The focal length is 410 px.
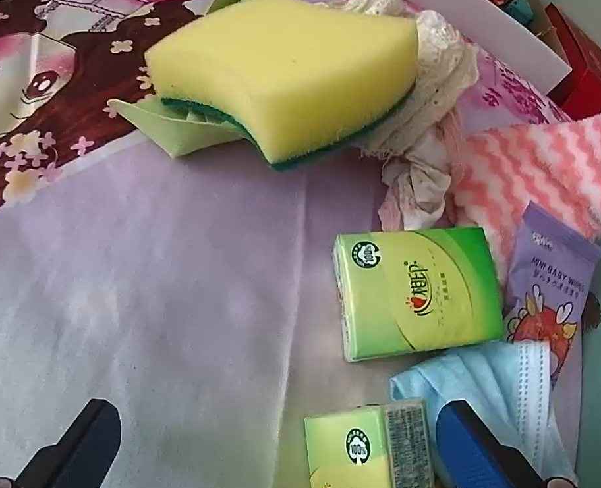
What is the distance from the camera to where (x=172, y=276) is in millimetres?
144

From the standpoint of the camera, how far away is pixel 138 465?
0.367ft

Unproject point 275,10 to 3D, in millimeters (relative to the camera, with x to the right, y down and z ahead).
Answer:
(-9, -101, 154)

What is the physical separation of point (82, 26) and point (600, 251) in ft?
1.037

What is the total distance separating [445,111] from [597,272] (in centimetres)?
17.3

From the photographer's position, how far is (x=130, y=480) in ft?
0.356

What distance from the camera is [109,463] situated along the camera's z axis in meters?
0.091

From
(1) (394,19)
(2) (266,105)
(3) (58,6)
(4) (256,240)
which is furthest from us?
(3) (58,6)

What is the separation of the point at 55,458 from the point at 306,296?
0.111 meters

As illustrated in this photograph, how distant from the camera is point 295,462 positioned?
131 mm

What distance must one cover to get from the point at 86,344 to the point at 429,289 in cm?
12.7

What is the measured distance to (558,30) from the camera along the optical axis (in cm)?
47.7

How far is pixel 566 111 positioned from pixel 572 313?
1.287 feet

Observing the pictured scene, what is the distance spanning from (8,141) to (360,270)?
16.3 cm

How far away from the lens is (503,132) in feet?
0.675

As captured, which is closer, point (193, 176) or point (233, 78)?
point (233, 78)

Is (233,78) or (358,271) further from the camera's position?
(358,271)

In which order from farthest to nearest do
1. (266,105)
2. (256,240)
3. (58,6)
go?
(58,6), (256,240), (266,105)

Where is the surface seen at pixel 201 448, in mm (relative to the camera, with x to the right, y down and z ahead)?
(-33, 69, 122)

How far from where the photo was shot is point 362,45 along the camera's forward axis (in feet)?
0.405

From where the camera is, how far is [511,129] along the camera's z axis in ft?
0.666

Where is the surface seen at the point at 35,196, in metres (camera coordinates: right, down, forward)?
(-0.106, -0.022, 0.138)

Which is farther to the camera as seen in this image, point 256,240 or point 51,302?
point 256,240
